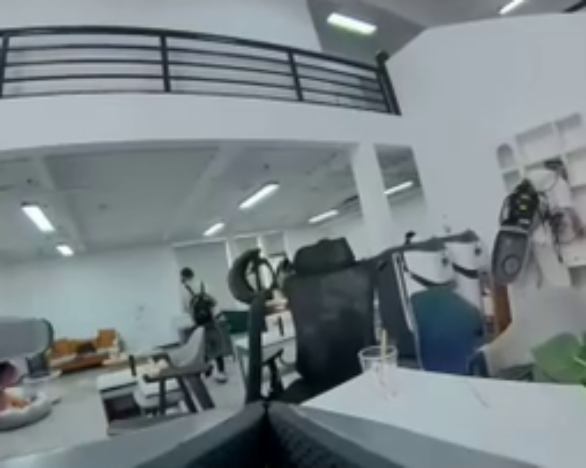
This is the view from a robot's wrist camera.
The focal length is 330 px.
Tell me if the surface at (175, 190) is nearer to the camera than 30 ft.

Yes

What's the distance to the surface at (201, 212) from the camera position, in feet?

Around 19.2 ft.

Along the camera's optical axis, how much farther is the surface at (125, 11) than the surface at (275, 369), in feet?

I'd say 4.4 ft.

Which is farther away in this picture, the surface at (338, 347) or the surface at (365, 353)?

The surface at (338, 347), by depth.

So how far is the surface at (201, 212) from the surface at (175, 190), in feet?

Best guess: 4.9 ft.

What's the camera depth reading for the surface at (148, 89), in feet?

Close to 9.1 ft.

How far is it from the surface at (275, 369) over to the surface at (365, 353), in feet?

The distance is about 3.0 ft.

